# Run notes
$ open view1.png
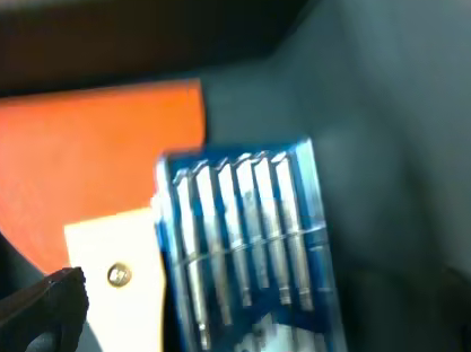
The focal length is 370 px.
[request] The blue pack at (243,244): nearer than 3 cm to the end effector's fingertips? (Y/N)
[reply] N
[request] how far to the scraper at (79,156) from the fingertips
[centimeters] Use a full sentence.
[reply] The scraper at (79,156) sits 11.4 cm from the gripper's fingertips.
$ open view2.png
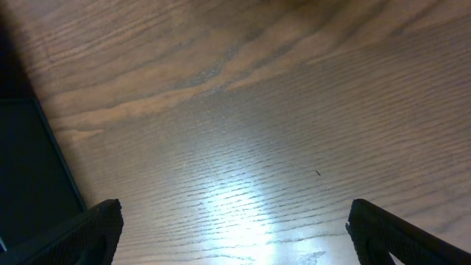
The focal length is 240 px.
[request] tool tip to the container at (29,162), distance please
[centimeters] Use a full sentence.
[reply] Measured at the fingertips, my distance to the container at (29,162) is 24.1 cm.
